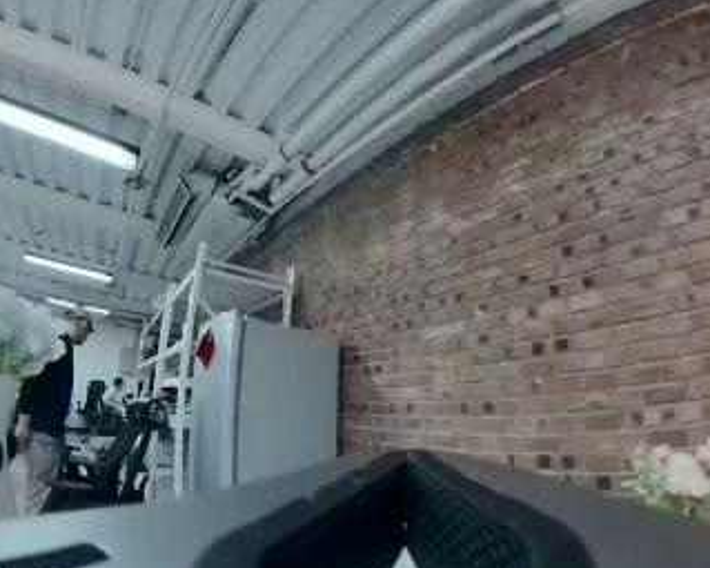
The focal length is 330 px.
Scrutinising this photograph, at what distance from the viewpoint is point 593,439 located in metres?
0.750

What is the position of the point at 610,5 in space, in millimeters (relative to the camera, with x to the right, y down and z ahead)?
(989, -1144, 870)

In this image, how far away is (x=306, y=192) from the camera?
2595 millimetres

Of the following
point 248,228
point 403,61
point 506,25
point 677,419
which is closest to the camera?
point 677,419

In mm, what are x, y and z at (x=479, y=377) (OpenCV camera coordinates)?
(428, 331, 1094)

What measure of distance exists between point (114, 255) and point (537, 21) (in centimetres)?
542.9

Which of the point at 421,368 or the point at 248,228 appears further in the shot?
the point at 248,228

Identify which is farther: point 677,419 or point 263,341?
point 263,341

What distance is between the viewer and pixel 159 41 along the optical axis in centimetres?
158.2

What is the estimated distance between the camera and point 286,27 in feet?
5.032

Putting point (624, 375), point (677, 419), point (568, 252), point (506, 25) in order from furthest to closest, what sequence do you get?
point (506, 25)
point (568, 252)
point (624, 375)
point (677, 419)

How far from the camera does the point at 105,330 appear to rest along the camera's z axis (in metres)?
5.257

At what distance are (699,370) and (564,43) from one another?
137.0cm

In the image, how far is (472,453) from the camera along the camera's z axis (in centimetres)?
104.1

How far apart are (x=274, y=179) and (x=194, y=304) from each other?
1.063 metres

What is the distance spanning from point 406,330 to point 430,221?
19.60 inches

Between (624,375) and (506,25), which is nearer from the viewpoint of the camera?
(624,375)

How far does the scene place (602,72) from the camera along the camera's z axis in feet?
3.024

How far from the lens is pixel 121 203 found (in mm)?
3250

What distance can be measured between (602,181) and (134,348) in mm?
6727

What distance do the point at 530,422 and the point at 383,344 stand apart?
29.31 inches

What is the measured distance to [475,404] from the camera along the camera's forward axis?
3.555 ft

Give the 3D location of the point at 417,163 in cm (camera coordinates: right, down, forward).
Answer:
(30.7, -61.5, 162.9)
